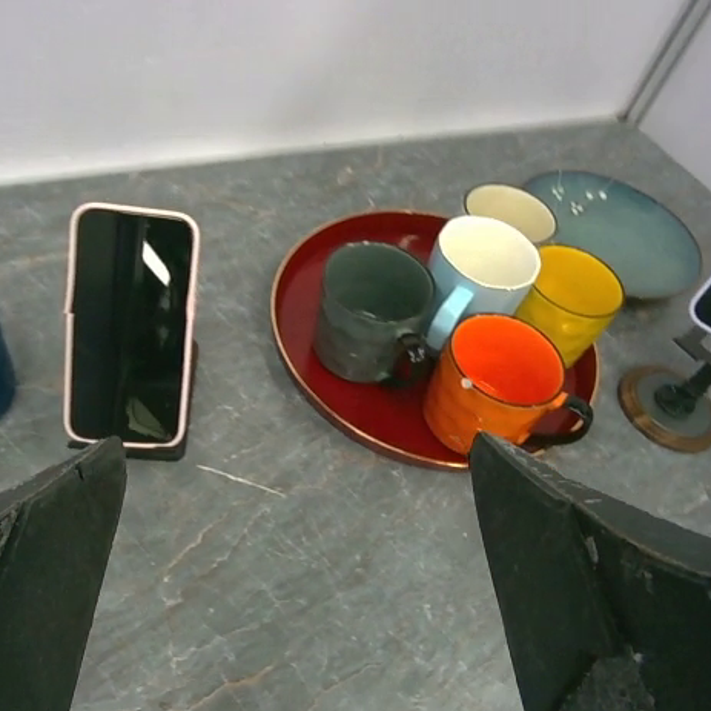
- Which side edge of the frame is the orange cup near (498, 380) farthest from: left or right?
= left
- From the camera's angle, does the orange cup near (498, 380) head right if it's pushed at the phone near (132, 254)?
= no
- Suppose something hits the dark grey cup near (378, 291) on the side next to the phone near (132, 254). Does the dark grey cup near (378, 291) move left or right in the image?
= right
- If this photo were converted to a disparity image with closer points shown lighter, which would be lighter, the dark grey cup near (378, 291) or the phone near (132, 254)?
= the phone
